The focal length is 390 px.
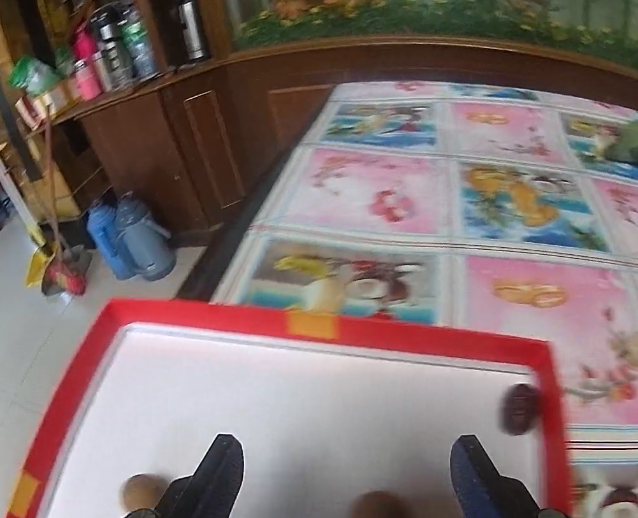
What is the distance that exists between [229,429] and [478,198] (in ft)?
0.890

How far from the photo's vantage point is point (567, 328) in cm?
20.9

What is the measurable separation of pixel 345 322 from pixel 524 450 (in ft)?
0.368

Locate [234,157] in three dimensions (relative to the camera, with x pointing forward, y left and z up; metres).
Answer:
(1.473, 0.324, 0.400)

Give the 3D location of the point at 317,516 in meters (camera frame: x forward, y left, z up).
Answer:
(0.145, 0.002, -0.111)

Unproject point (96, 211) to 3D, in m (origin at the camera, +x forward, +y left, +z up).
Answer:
(1.450, 0.920, 0.239)

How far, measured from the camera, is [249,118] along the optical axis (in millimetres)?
1381

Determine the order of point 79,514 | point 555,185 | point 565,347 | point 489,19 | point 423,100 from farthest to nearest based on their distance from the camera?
point 489,19 > point 423,100 > point 555,185 > point 565,347 > point 79,514

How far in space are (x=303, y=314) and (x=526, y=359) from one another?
4.69 inches

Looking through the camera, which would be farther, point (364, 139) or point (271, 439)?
point (364, 139)

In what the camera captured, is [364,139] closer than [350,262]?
No

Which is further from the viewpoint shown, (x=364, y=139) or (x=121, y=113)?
(x=121, y=113)

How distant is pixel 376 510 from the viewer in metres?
0.127

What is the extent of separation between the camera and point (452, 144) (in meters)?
0.405

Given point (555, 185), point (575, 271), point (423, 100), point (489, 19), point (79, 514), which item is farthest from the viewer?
point (489, 19)

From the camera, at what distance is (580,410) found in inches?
6.60

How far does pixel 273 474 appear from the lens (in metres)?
0.162

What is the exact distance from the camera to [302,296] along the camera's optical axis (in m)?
0.258

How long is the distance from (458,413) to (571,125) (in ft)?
1.426

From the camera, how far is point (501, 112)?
0.447 metres

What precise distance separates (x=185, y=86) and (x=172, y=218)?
570 millimetres

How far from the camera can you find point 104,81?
1335mm

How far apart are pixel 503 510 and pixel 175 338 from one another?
0.211m
